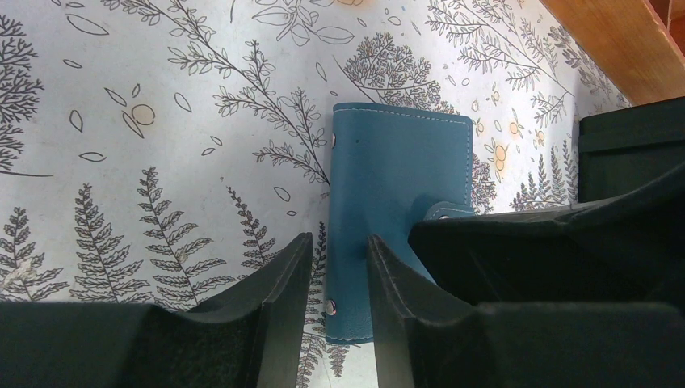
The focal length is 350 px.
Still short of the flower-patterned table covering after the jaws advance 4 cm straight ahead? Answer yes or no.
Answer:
No
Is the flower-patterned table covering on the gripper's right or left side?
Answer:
Left
